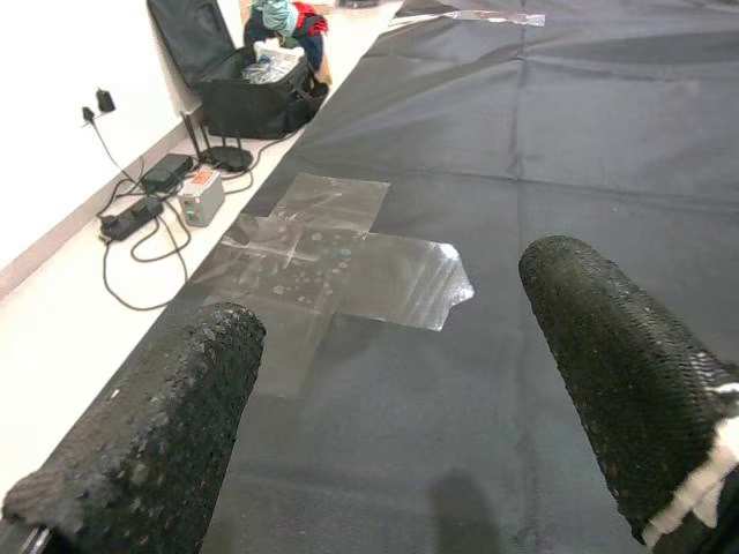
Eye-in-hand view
From where the picture was taken, point [224, 352] is about 0.083 meters away.
The distance between the lens and point [178, 380] is 0.070 meters.
Measured from the camera, point [657, 184] is 0.315 meters away.
In this photo, of point [677, 440] and point [520, 36], the more distant one is point [520, 36].
